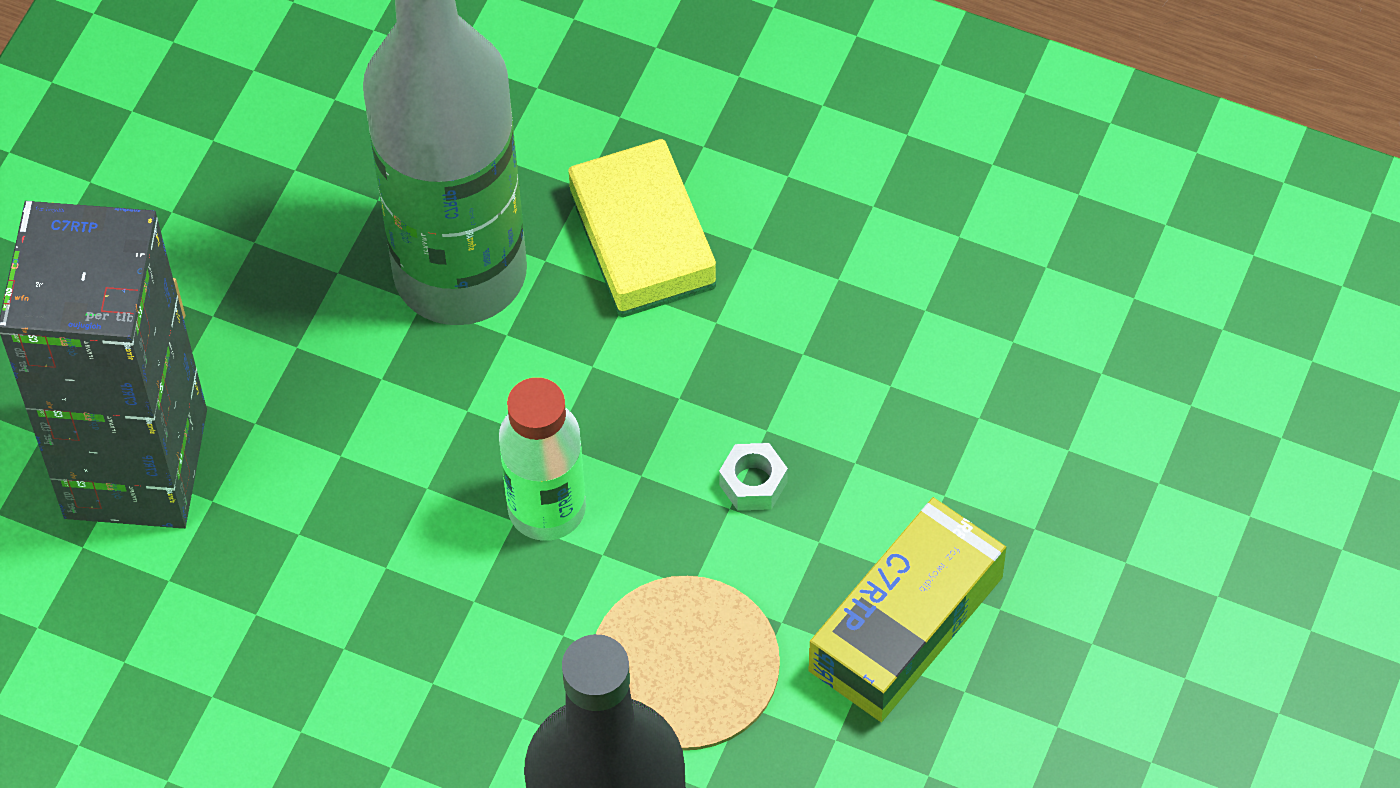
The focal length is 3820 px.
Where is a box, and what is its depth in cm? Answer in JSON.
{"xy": [104, 362], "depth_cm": 192.0}
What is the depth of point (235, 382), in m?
2.12
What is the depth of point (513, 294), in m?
2.14
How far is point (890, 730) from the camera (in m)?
2.02
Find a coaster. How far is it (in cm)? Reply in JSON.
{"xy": [697, 656], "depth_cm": 203.2}
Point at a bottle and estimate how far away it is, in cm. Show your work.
Position in the image: (542, 461)
Opposite edges: (502, 462), (581, 454)
Apparent size = √((581 − 502)² + (462 − 454)²) = 79 px
Actual size ≈ 4.1 cm
Distance = focal length × actual size ÷ apparent size = 3820 × 4.1 ÷ 79 = 198.3 cm
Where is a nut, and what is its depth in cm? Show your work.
Position in the image: (758, 460)
Opposite edges: (719, 477), (786, 477)
Apparent size = 786 − 719 = 67 px
Actual size ≈ 3.6 cm
Distance = focal length × actual size ÷ apparent size = 3820 × 3.6 ÷ 67 = 205.3 cm
